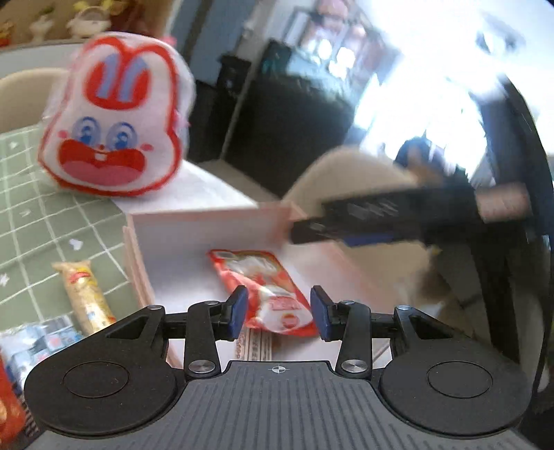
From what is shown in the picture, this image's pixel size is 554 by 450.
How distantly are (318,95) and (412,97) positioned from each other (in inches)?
83.03

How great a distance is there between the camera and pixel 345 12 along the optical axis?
7.177 ft

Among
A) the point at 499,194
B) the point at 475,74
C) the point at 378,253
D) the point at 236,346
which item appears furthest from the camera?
the point at 475,74

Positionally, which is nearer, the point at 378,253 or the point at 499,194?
the point at 499,194

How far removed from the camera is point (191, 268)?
0.258m

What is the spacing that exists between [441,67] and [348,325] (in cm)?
406.8

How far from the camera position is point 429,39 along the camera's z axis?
7.869 feet

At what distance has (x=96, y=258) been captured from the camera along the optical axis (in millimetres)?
215

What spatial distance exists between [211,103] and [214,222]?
1.990m

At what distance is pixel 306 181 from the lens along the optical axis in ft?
2.199

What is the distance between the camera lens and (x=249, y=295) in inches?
9.64

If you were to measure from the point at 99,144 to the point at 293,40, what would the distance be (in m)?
2.441

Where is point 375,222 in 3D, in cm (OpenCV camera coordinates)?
(5.0, -0.4, 12.7)

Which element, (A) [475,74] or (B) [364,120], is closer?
(B) [364,120]

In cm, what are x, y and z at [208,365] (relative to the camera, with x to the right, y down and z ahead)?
(-1.8, 3.6, 6.1)

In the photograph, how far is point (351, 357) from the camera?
64 mm

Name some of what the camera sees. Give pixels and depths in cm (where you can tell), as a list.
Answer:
- green checked cloth (42, 208)
- yellow stick pack (87, 298): 15.9 cm
- white open box (194, 225): 24.1 cm
- white biscuit packet (255, 346): 21.4 cm
- red snack pouch (267, 291): 24.8 cm

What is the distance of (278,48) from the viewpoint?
1.789 m
